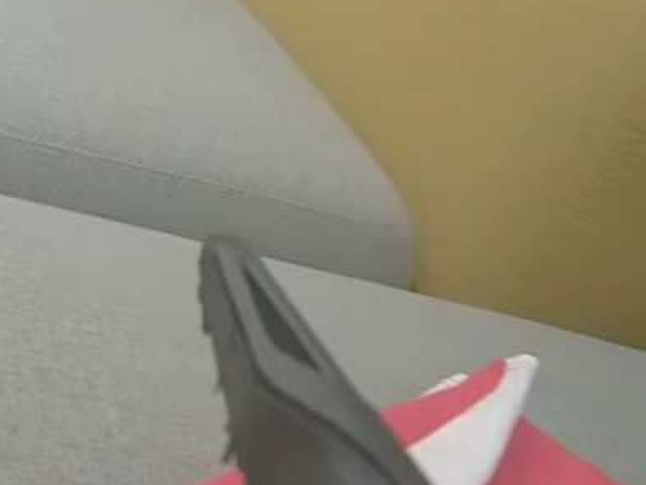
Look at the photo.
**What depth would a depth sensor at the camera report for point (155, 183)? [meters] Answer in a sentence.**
From where the picture was taken, point (155, 183) is about 0.602m away.

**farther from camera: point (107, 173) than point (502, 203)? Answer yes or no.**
no

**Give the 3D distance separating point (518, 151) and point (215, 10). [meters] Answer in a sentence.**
The actual distance between point (518, 151) and point (215, 10) is close to 0.380m.

